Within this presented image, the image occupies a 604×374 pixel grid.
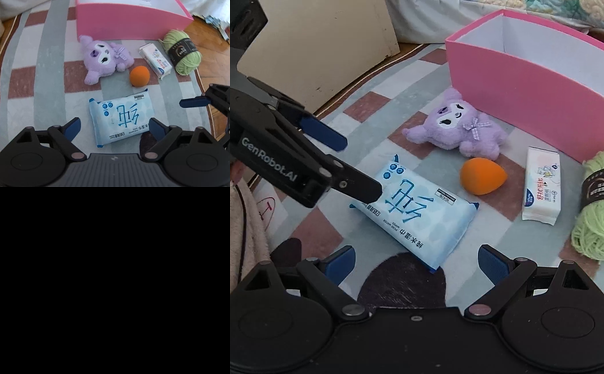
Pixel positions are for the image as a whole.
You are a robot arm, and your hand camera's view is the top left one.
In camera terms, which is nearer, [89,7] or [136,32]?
[89,7]

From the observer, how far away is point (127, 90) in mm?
254

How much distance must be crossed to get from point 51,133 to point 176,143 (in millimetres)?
90

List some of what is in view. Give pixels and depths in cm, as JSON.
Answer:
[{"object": "striped rug", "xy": [42, 80], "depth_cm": 21.9}]

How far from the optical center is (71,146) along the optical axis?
0.228 feet

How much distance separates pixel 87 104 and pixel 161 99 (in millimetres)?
158

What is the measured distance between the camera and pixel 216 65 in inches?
15.49

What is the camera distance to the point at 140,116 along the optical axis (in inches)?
8.80

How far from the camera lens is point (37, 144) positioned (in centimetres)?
6.2

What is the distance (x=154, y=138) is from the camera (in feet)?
0.770

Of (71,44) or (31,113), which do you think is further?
(71,44)

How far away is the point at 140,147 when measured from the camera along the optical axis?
0.223 m

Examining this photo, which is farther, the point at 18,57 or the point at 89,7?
the point at 18,57

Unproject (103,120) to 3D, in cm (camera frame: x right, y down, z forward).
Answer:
(-1.8, 4.3, 20.0)

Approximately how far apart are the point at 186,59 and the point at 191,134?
233 mm

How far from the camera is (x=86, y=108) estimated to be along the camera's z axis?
0.737ft

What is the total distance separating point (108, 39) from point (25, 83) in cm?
21.2

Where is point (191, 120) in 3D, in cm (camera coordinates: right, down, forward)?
(19.7, 7.0, 27.2)
